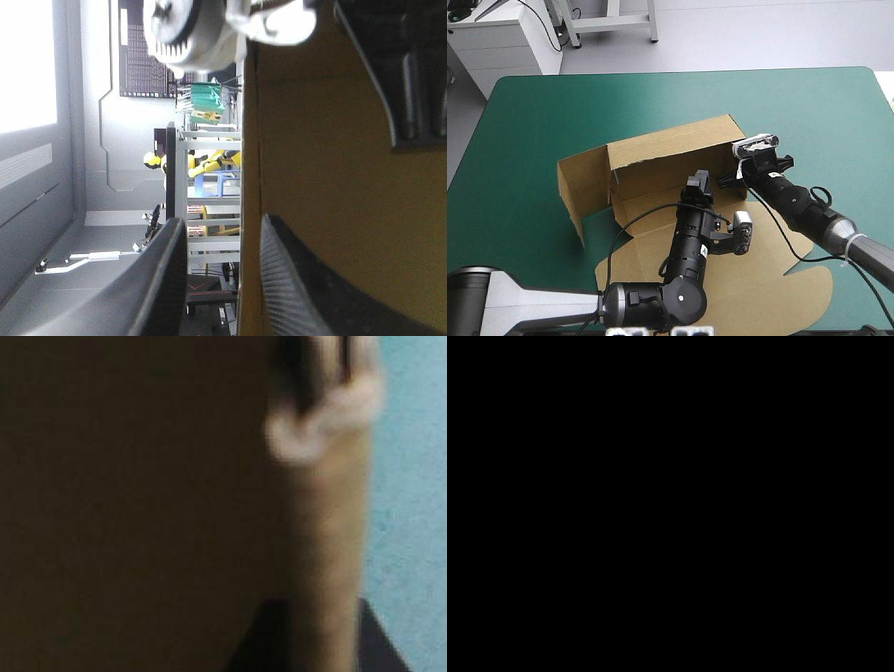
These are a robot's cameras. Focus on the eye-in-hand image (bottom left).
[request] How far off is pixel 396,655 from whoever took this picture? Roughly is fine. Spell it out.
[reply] ten centimetres
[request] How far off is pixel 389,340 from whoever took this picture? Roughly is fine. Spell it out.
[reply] thirty centimetres
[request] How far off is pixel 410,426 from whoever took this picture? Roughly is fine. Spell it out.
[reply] twenty-seven centimetres
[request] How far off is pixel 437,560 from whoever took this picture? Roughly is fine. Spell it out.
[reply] twenty-four centimetres
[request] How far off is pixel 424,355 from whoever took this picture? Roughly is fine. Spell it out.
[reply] thirty centimetres
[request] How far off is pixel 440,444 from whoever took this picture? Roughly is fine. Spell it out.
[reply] twenty-seven centimetres
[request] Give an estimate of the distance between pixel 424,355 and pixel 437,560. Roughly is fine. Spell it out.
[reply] ten centimetres
